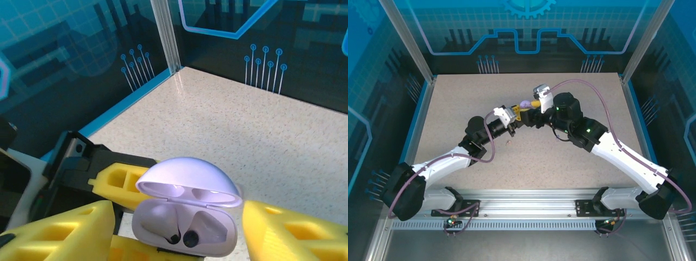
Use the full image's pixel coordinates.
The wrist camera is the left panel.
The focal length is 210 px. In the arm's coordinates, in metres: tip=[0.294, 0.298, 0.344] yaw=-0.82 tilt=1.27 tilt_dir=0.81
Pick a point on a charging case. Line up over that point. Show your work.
Charging case: pixel (185, 239)
Spot straight below the gripper: (183, 225)
Error right in the image: about -0.001 m
Error up in the image: about -0.005 m
Image right, in the arm's axes = (cos(yaw), sin(yaw)) = (cos(-0.82), sin(-0.82)) = (0.682, -0.731)
Image up, in the arm's axes = (-sin(yaw), cos(yaw)) = (0.731, 0.682)
Move = error right * image right + error up * image up = -0.001 * (0.682, -0.731) + (-0.005) * (0.731, 0.682) = (-0.004, -0.003) m
New position = tip + move = (0.294, 0.298) + (-0.004, -0.003) = (0.290, 0.295) m
Distance to move = sqrt((-0.004)^2 + (-0.003)^2) = 0.005 m
Already lined up (within 0.02 m)? 0.005 < 0.02, so yes
